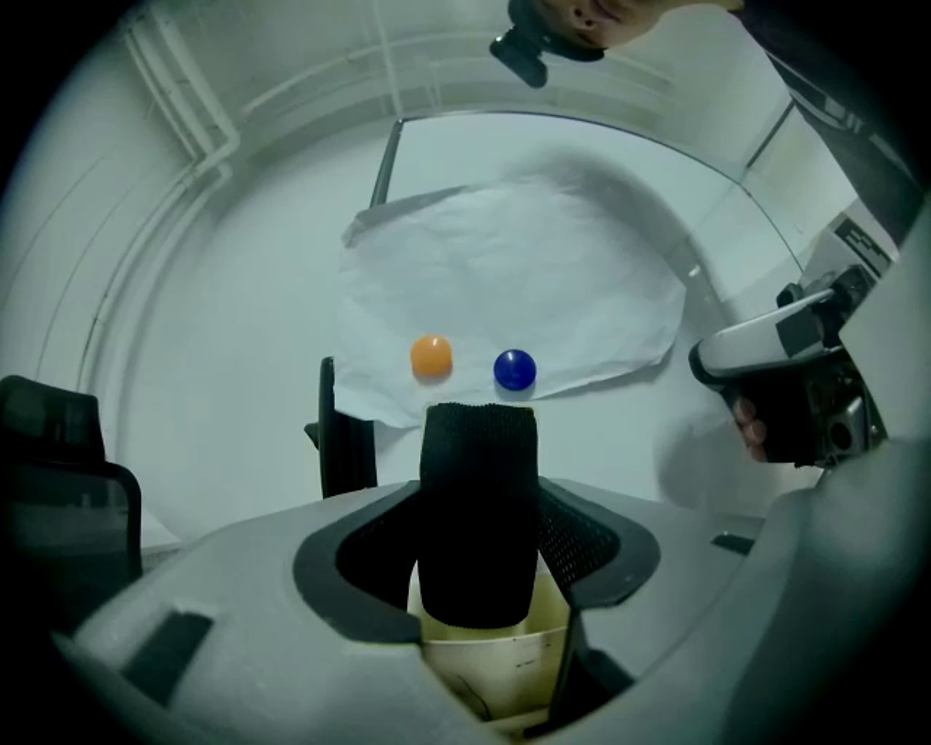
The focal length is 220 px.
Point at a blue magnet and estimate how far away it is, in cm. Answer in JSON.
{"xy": [515, 371], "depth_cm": 14.3}
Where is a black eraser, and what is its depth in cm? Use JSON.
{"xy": [476, 444], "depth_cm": 9.0}
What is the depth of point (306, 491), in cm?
14.8
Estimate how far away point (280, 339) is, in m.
0.19
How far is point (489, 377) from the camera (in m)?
0.15
